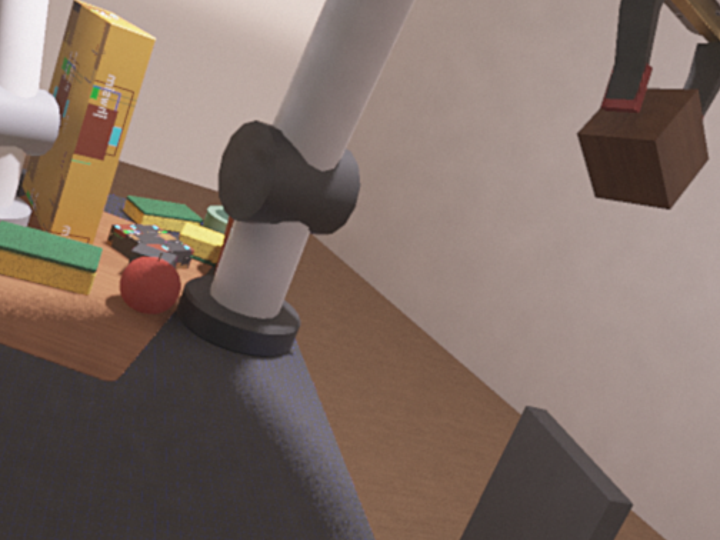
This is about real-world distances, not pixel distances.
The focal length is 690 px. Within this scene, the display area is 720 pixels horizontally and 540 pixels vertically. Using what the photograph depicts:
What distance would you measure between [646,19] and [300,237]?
1.430 ft

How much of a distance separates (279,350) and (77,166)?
328 millimetres

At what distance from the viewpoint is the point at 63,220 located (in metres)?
0.842

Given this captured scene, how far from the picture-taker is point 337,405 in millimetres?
2871

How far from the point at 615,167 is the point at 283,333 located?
42.5 cm

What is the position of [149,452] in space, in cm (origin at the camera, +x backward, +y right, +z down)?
(-54.4, -16.4, 14.2)

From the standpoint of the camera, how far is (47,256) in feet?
2.377

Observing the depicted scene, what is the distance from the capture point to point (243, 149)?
0.739 m

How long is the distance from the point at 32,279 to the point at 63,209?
0.137m

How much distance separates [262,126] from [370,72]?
0.126 meters

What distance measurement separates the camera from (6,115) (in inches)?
29.17

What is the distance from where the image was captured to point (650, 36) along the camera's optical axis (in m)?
0.431

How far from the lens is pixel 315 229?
2.553 feet

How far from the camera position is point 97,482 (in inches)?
19.32

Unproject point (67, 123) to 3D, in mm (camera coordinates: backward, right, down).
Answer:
(-854, -362, -181)

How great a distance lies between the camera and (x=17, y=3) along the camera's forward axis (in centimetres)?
73.9

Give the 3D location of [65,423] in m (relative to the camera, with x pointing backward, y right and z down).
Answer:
(-0.537, -0.227, 0.118)
